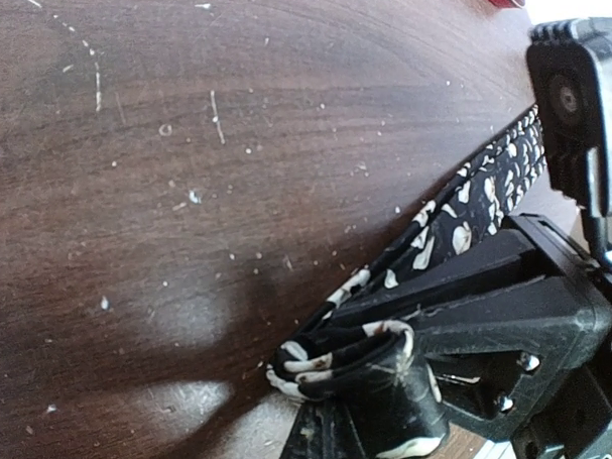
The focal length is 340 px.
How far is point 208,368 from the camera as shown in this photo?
3.72 inches

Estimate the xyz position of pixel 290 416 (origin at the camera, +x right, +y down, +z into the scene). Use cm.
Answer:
(-0.6, 6.7, 11.0)

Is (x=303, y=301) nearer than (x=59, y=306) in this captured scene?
No

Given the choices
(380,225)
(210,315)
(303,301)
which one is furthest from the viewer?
(380,225)

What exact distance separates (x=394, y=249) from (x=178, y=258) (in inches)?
3.54

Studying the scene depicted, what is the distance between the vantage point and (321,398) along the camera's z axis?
0.086 metres

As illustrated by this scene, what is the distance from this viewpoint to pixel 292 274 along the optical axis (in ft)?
0.377

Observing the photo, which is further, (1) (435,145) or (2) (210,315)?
(1) (435,145)

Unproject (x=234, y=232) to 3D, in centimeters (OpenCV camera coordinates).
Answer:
(-2.2, 0.1, 10.3)

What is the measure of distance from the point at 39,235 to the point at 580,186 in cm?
14.6

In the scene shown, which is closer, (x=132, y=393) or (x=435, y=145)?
(x=132, y=393)

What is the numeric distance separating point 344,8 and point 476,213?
5.58 inches

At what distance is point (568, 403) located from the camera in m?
0.081

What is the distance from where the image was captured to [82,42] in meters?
0.076

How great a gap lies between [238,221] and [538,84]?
0.339ft

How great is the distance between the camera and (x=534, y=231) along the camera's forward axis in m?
0.113

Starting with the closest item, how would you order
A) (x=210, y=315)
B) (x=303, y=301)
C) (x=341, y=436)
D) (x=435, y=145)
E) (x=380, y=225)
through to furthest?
1. (x=341, y=436)
2. (x=210, y=315)
3. (x=303, y=301)
4. (x=380, y=225)
5. (x=435, y=145)

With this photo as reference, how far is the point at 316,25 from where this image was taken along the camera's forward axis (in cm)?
13.0

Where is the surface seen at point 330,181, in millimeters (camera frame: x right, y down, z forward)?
(9, -18, 128)

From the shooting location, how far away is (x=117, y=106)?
0.273 feet

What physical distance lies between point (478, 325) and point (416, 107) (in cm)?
12.6

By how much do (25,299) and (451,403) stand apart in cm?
13.5

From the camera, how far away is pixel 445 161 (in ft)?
0.592
